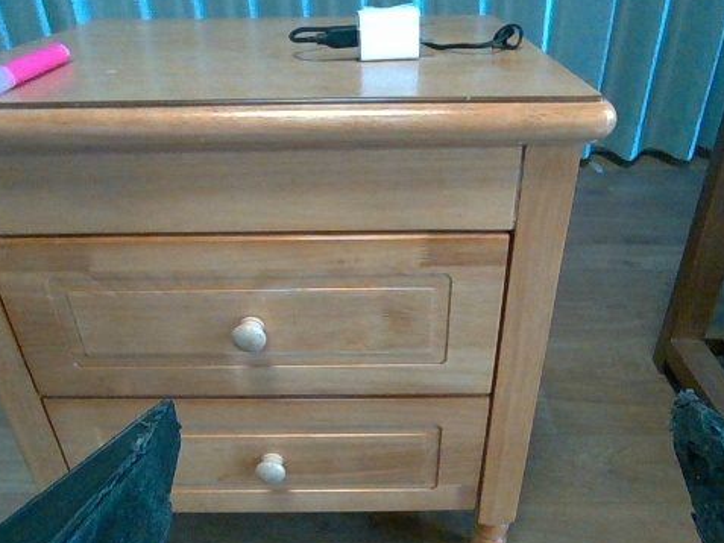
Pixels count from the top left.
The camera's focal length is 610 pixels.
> Give the depth of the spot at pixel (123, 390) relative to the camera.
A: 490 mm
B: 717 mm
A
> Report the depth value at the spot at pixel (650, 128).
A: 1783 mm
B: 2607 mm
A
> Which object has the greater depth, the spot at pixel (102, 299) or the spot at pixel (591, 425)?
A: the spot at pixel (102, 299)
B: the spot at pixel (591, 425)
B
> Which is the more distant of the spot at pixel (583, 519) and the spot at pixel (193, 348)?
A: the spot at pixel (583, 519)
B: the spot at pixel (193, 348)
A
> I'd like the distance from the camera to the spot at pixel (701, 469).
A: 182 mm
B: 91 mm
B
> Now find how far the spot at pixel (123, 390) is from the spot at pixel (701, 469).
A: 473 mm
B: 336 mm
C: 666 mm
D: 239 mm
A
